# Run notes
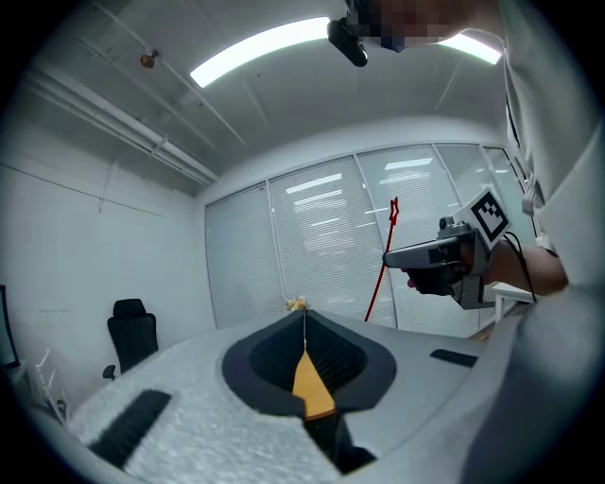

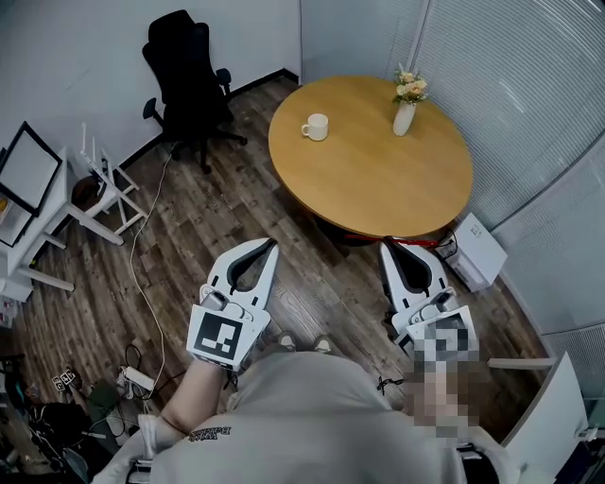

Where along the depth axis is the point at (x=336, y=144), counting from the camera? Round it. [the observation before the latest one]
154 cm
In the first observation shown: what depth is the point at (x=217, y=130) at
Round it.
178 cm
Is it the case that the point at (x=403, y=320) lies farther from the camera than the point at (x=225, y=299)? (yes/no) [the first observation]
No
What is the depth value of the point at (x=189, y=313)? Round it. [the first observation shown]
146 cm
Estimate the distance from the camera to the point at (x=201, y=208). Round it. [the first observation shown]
192 cm
